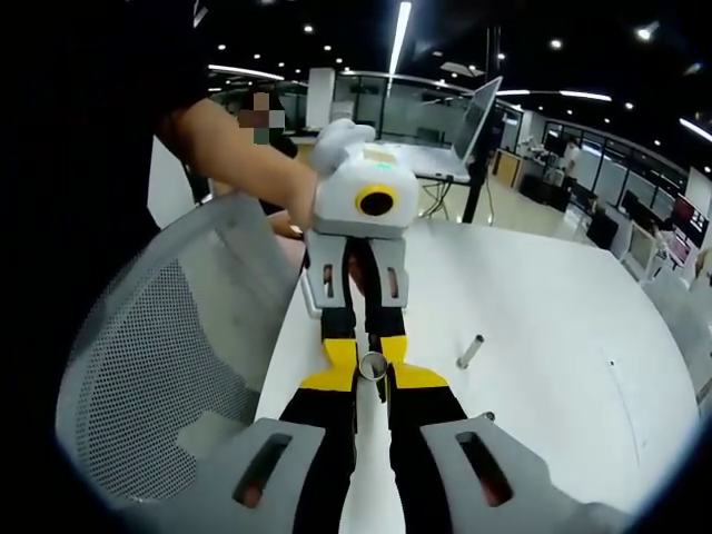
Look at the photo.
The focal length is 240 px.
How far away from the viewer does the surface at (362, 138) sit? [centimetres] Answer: Approximately 15.3 cm.
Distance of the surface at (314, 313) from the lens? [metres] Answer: Depth: 0.156 m.
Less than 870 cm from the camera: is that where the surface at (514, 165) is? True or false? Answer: true
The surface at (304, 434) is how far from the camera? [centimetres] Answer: 5.2 cm.
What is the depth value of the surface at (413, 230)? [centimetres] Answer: Estimated at 54.5 cm.
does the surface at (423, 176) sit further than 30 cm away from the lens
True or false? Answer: true
